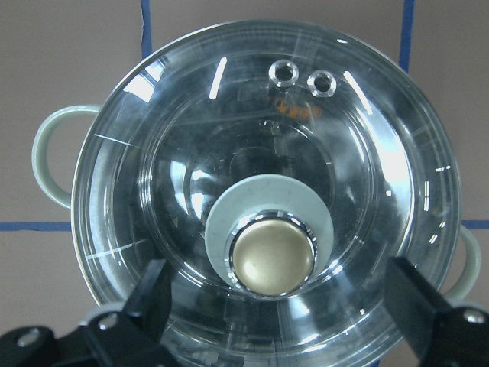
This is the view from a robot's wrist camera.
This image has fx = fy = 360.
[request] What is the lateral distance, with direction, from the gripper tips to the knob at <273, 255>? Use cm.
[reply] Looks like 0.1cm left.
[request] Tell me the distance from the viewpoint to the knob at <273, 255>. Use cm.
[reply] Maybe 16.0cm.
